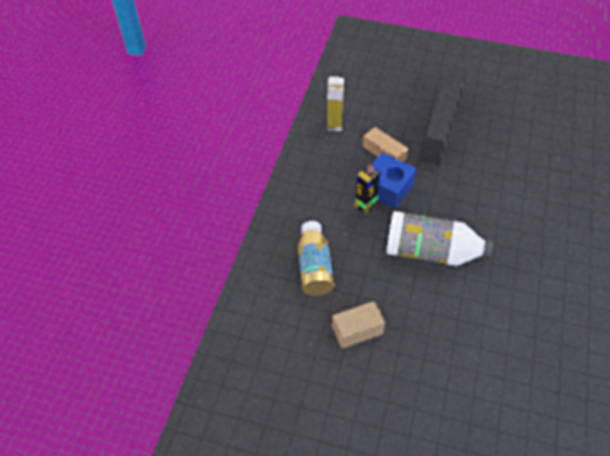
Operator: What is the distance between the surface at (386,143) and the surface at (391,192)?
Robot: Roughly 4.7 inches.
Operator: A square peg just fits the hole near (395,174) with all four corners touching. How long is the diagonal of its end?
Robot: Roughly 1.3 inches.
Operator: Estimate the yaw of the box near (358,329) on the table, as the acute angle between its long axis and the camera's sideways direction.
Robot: Roughly 20°.
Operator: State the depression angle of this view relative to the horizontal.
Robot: Roughly 54°.
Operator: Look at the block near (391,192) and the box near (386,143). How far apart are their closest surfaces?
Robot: Roughly 0.6 inches.
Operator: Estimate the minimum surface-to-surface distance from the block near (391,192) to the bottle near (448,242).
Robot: Roughly 1.6 inches.
